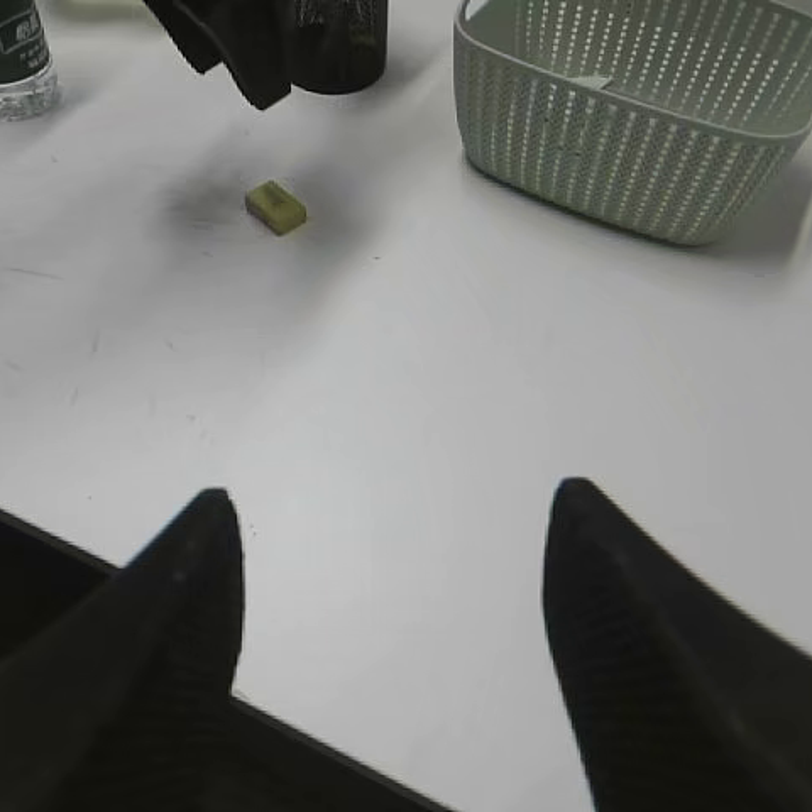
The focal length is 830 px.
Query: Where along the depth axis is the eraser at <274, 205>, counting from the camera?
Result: About 19.0 inches
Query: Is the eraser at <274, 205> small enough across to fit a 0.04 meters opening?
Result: Yes
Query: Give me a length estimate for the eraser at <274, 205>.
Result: About 1.4 inches
